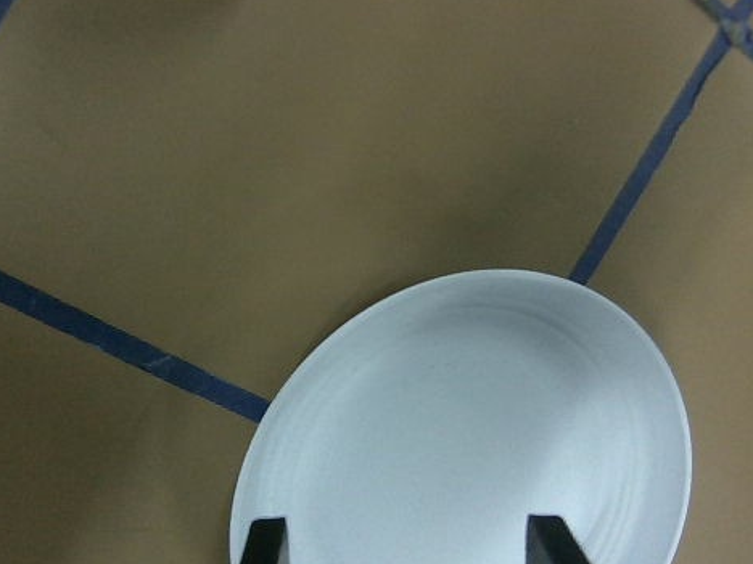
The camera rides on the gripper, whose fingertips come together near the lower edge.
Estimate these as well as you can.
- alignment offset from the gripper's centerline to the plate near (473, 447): right: 45mm / down: 35mm
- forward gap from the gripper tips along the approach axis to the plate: 180mm
